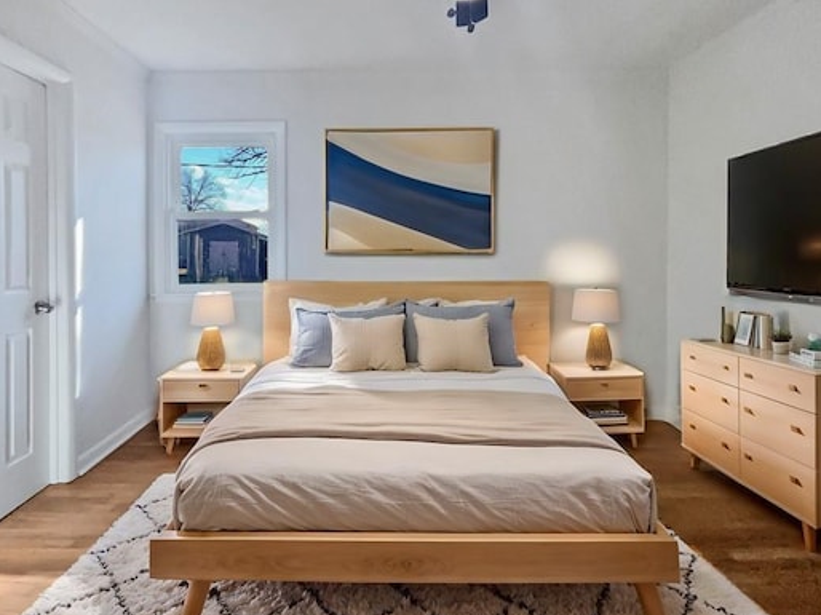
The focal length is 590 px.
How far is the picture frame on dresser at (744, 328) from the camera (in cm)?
317.8
